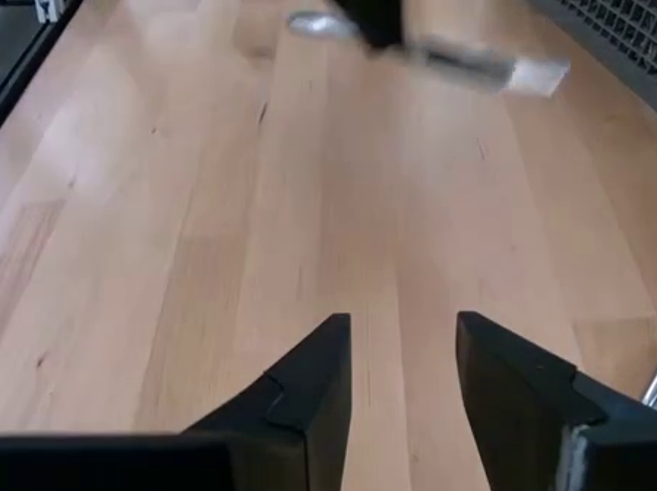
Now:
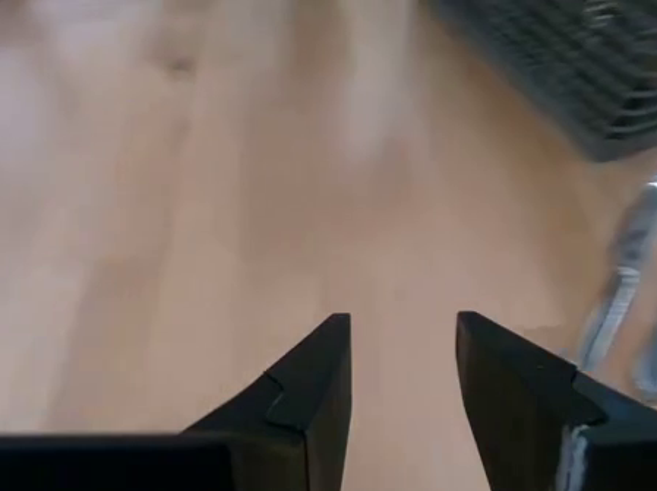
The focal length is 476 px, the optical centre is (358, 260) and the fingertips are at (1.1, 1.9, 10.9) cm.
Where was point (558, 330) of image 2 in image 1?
[653, 324]
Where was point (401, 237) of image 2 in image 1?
[482, 223]
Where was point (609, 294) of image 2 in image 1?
out of view
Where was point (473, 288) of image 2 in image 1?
[558, 278]
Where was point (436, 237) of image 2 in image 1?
[520, 224]
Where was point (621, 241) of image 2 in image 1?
out of view
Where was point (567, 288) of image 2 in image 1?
out of view
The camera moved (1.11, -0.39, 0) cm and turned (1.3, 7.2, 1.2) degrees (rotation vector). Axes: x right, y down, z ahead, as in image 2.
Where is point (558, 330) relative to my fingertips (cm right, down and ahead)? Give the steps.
In image 1: (653, 324)
Lens distortion: small, but the shift is too small to rely on once the turn is undone
Estimated depth ≈ 27.1 cm
Right of the camera ≈ 11.5 cm
Down from the camera ≈ 4.1 cm
From the fingertips = (right, down, depth) - fingertips = (11.5, 4.1, 27.1) - (1.1, 1.9, 10.9) = (10.4, 2.2, 16.2) cm
Would the fingertips close on that exact spot? no
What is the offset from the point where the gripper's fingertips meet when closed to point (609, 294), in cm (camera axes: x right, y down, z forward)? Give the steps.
In image 1: out of view, so can't triangulate
Estimated depth ≈ 28.6 cm
Right of the camera = (x - centre x) * depth / focal length = (609 - 358) * 28.6 / 476 = 15.1 cm
Down from the camera = (y - centre y) * depth / focal length = (294 - 260) * 28.6 / 476 = 2.0 cm
From the fingertips = (right, down, depth) - fingertips = (15.1, 2.0, 28.6) - (1.1, 1.9, 10.9) = (14.0, 0.1, 17.7) cm
Would the fingertips close on that exact spot? no
